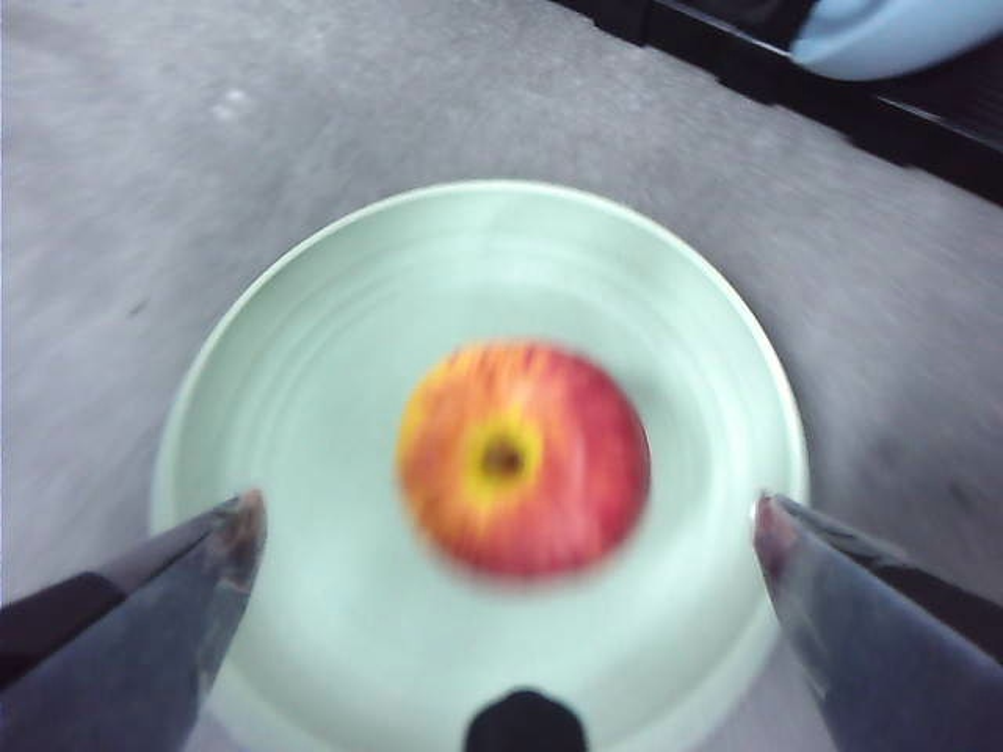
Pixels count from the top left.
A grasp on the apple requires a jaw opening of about 64 mm.
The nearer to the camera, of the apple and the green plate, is the apple.
